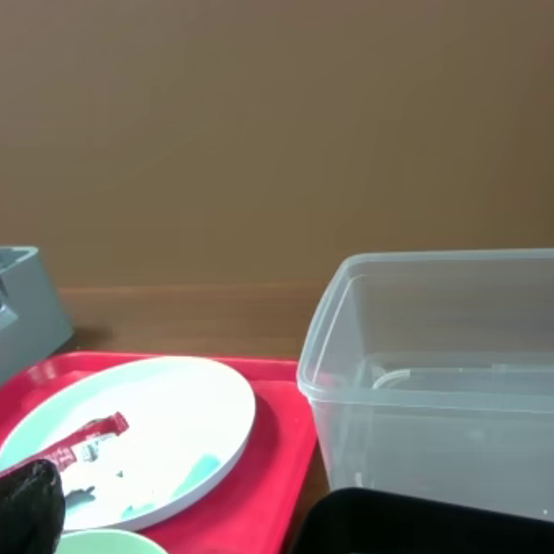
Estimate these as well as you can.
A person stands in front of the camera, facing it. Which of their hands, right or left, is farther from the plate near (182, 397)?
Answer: left
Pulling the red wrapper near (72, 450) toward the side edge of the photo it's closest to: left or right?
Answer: left
